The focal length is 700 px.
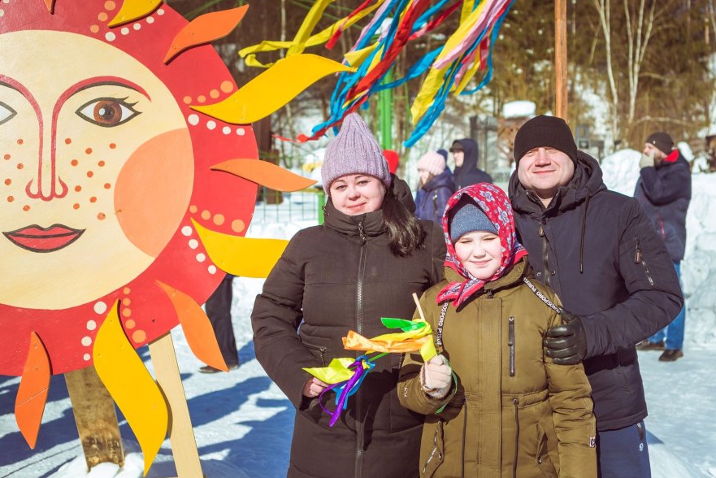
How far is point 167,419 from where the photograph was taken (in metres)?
2.29

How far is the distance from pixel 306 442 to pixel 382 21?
180 cm

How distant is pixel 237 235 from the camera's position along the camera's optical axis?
2289 mm

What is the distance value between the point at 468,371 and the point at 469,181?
4.62 meters

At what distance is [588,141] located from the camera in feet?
37.9

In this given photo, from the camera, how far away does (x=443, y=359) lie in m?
1.59

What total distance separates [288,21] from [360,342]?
616 inches

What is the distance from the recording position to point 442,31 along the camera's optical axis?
61.6ft

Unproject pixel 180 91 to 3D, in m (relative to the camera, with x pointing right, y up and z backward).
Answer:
(-0.57, 0.48, -2.25)

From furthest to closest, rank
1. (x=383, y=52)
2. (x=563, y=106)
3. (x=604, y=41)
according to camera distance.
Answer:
(x=604, y=41), (x=563, y=106), (x=383, y=52)

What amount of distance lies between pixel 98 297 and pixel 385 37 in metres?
1.45

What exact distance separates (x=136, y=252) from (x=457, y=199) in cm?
109

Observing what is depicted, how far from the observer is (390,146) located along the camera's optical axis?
352 inches

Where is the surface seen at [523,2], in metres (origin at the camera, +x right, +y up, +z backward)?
(4.35, 6.19, -18.23)

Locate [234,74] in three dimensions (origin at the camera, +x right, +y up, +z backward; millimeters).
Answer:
(-2548, 3396, -14419)

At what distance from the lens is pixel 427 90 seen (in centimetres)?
294

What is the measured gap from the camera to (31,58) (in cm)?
215

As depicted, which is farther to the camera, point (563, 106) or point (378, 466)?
point (563, 106)

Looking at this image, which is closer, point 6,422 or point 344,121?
point 344,121

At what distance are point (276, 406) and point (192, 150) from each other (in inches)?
106

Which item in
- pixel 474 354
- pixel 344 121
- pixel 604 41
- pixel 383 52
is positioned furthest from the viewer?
pixel 604 41

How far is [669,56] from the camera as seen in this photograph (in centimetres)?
1956

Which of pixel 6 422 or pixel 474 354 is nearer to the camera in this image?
pixel 474 354
